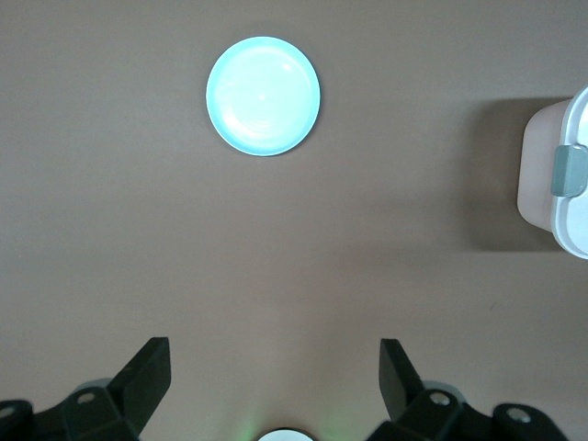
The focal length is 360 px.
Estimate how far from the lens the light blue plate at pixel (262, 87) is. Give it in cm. 58.2
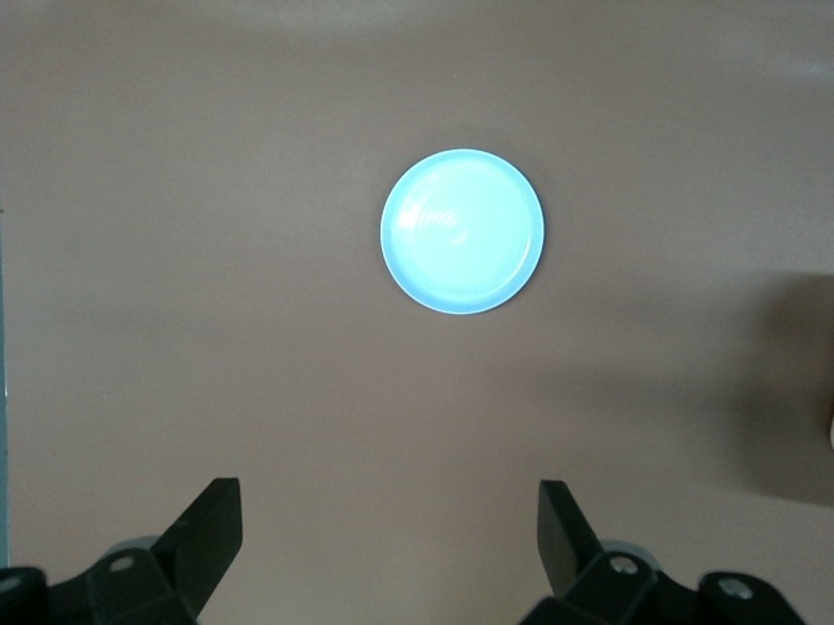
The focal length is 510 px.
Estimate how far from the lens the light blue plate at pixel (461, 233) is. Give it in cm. 58.5
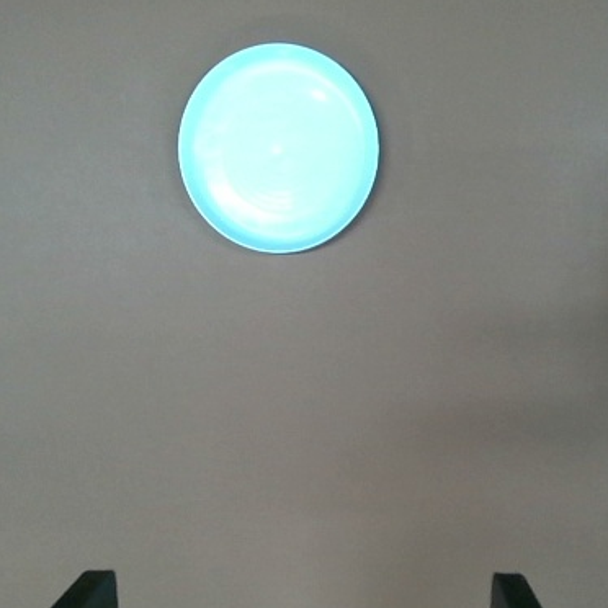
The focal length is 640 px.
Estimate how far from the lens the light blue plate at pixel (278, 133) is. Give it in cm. 58.8
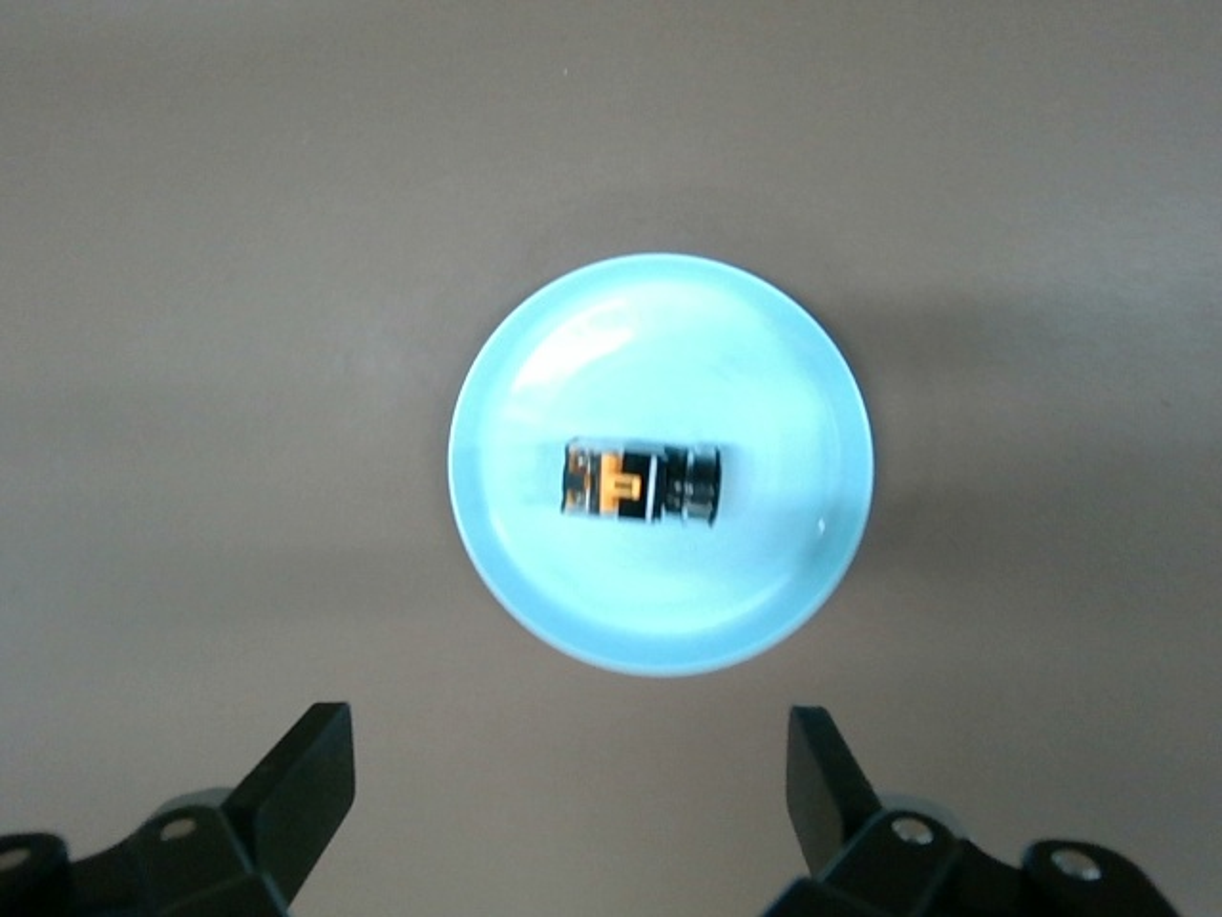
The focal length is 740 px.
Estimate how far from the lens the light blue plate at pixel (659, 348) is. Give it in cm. 32.4
